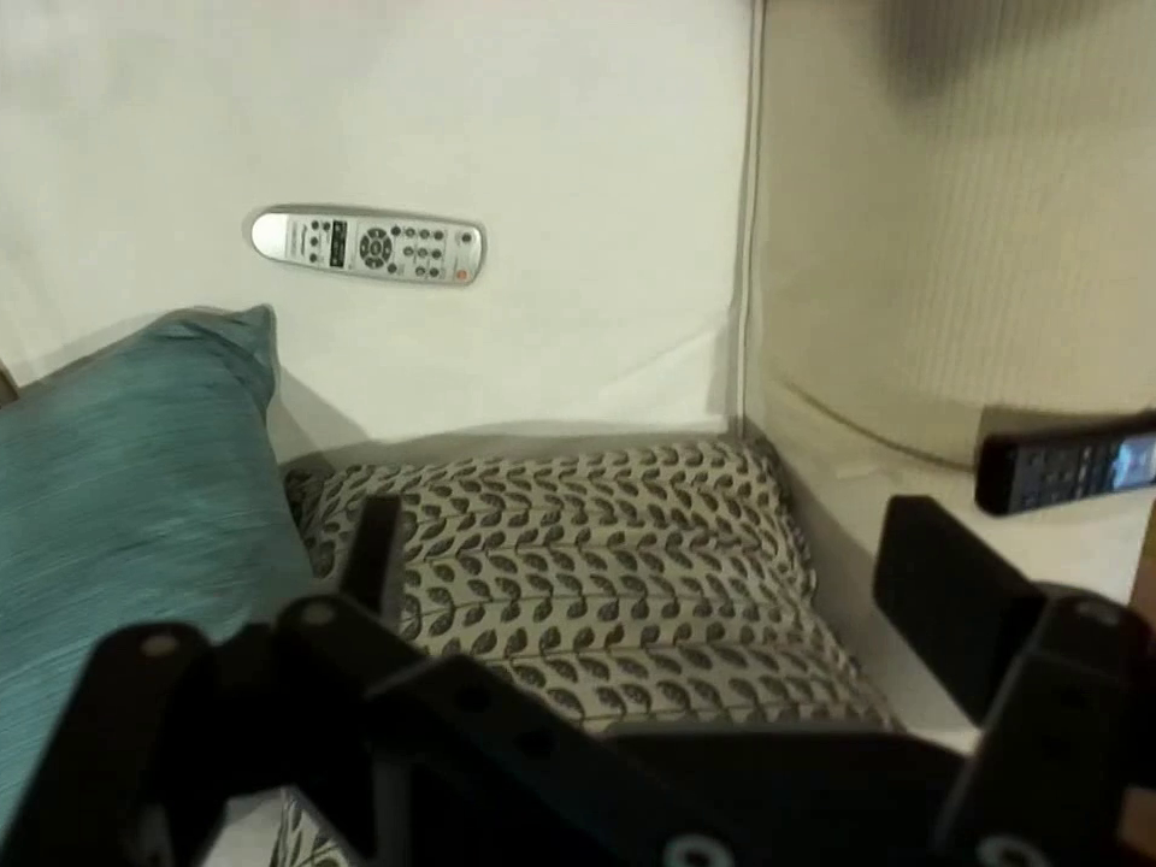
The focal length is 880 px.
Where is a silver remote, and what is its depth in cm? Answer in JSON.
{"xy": [385, 245], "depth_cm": 64.8}
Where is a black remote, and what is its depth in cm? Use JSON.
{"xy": [1055, 467], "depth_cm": 52.1}
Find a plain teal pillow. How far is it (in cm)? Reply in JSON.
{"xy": [86, 519], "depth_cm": 56.8}
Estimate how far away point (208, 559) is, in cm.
55.8
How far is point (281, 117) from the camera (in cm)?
60.7
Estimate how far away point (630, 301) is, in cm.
69.8
